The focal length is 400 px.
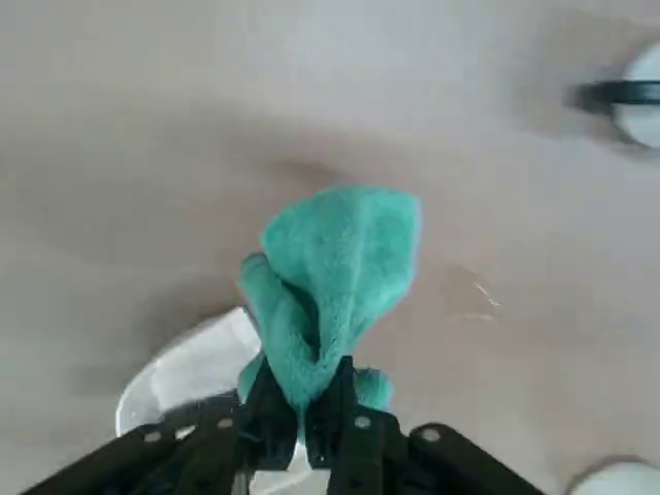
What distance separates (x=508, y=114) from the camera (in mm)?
341

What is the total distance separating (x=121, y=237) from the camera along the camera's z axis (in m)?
0.380

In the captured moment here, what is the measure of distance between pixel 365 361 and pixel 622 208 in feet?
0.976

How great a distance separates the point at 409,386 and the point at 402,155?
26.5 cm

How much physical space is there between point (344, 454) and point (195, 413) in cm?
42.4

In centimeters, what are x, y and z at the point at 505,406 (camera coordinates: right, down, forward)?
(20.7, 18.6, 47.5)

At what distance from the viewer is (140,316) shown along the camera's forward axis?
16.36 inches

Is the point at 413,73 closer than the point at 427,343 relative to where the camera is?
Yes

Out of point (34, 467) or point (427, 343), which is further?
point (34, 467)

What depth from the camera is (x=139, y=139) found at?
1.128 feet

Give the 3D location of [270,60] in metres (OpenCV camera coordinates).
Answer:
(-0.050, -0.155, 0.321)

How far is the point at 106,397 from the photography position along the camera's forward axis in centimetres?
45.9

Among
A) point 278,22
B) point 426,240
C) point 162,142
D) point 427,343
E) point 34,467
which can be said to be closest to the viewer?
point 278,22

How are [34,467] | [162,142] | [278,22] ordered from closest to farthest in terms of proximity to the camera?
1. [278,22]
2. [162,142]
3. [34,467]

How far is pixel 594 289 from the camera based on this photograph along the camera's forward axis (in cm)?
41.2

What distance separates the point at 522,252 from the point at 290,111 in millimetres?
259

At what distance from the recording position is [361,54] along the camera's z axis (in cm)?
32.0

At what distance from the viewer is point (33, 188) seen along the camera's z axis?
359mm

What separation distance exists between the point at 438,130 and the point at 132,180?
276mm

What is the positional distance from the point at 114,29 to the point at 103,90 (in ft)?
0.158

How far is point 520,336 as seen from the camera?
434mm

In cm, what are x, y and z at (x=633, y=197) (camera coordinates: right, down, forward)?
(28.3, -5.1, 37.3)

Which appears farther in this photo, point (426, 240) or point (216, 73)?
point (426, 240)
